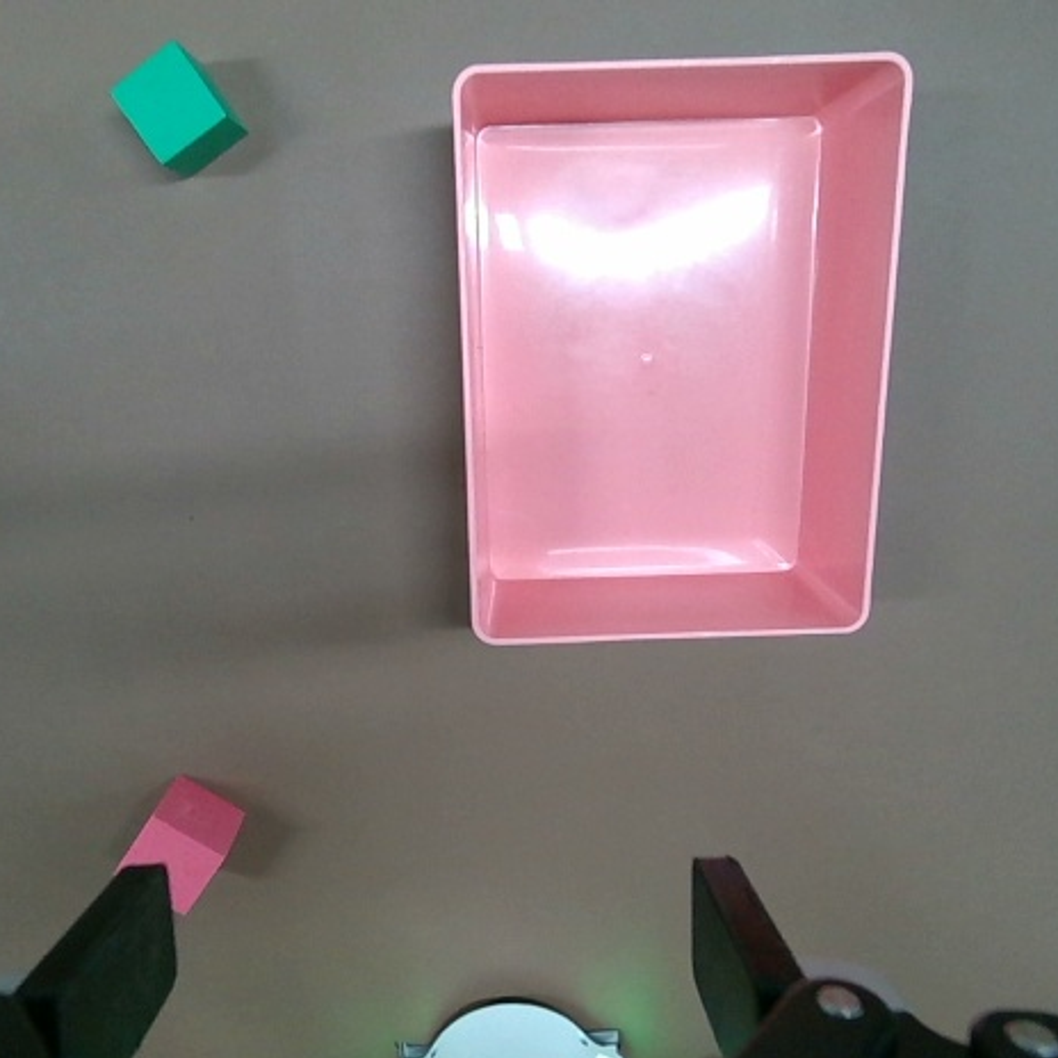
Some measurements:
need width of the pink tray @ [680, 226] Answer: 249 mm.
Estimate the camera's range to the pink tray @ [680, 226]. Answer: 563 mm.
